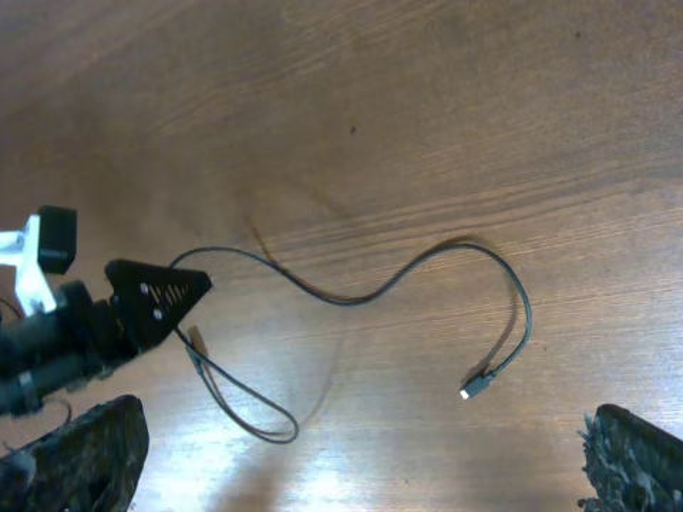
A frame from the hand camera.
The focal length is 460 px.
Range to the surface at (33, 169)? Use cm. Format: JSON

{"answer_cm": 58.6}

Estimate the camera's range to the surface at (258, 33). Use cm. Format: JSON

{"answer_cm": 42.4}

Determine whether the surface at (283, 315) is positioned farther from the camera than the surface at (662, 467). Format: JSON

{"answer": true}

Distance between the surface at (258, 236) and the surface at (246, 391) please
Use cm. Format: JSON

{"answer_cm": 17.8}

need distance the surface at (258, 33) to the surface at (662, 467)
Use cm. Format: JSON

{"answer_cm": 44.4}

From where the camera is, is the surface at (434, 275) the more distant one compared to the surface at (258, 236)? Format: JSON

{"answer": false}

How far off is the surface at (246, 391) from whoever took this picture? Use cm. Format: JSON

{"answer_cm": 51.8}

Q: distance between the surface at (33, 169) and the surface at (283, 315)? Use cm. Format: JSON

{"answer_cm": 37.5}

